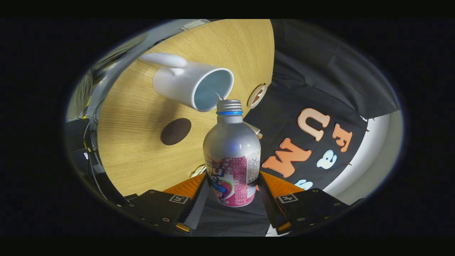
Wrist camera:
Operator: In this image, is the silver bottle narrower than 2 centimetres?
Robot: Nope.
Operator: From this vantage point, how far off is the silver bottle? A rough figure will do. Say it as you would aloud.
Robot: Eleven centimetres.
Operator: For my depth test, please say which of the round wooden table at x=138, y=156 and the white cup is the farther object.
Robot: The round wooden table.
